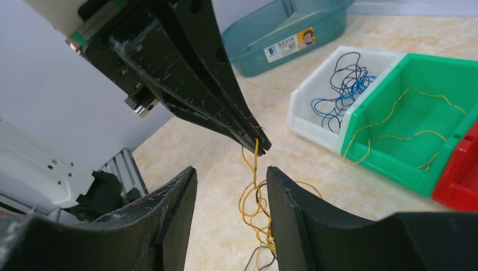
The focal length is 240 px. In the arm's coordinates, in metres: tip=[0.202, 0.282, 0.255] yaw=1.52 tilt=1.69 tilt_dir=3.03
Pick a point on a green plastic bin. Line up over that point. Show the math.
Green plastic bin: pixel (443, 76)
Where the gripper would land: below the image
Gap right in the image ~ 0.245 m
Gap up in the image ~ 0.211 m
Image right, in the arm's axes = (cos(yaw), sin(yaw)) = (cos(1.52), sin(1.52)) = (0.051, 0.999)
Image up, in the arm's axes = (-sin(yaw), cos(yaw)) = (-0.999, 0.051)
Move = gap right * image right + gap up * image up = 0.245 * (0.051, 0.999) + 0.211 * (-0.999, 0.051) = (-0.198, 0.256) m
New position = tip + move = (0.202, 0.282) + (-0.198, 0.256) = (0.004, 0.538) m
Length of the move = sqrt((-0.198)**2 + 0.256**2) = 0.324 m
Already lined up (within 0.02 m)? 0.324 >= 0.02, so no
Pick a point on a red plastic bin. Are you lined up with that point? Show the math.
Red plastic bin: pixel (455, 192)
Where the gripper would land: below the image
Gap right in the image ~ 0.170 m
Gap up in the image ~ 0.054 m
Image right, in the arm's axes = (cos(yaw), sin(yaw)) = (cos(1.52), sin(1.52)) = (0.051, 0.999)
Image up, in the arm's axes = (-sin(yaw), cos(yaw)) = (-0.999, 0.051)
Move = gap right * image right + gap up * image up = 0.170 * (0.051, 0.999) + 0.054 * (-0.999, 0.051) = (-0.045, 0.173) m
New position = tip + move = (0.202, 0.282) + (-0.045, 0.173) = (0.157, 0.455) m
Length of the move = sqrt((-0.045)**2 + 0.173**2) = 0.179 m
Lined up (within 0.02 m)? 0.179 >= 0.02, so no
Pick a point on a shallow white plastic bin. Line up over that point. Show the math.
Shallow white plastic bin: pixel (327, 97)
Where the gripper would land: below the image
Gap right in the image ~ 0.097 m
Gap up in the image ~ 0.292 m
Image right, in the arm's axes = (cos(yaw), sin(yaw)) = (cos(1.52), sin(1.52)) = (0.051, 0.999)
Image up, in the arm's axes = (-sin(yaw), cos(yaw)) = (-0.999, 0.051)
Move = gap right * image right + gap up * image up = 0.097 * (0.051, 0.999) + 0.292 * (-0.999, 0.051) = (-0.287, 0.112) m
New position = tip + move = (0.202, 0.282) + (-0.287, 0.112) = (-0.085, 0.394) m
Length of the move = sqrt((-0.287)**2 + 0.112**2) = 0.308 m
Already lined up (within 0.02 m)? 0.308 >= 0.02, so no
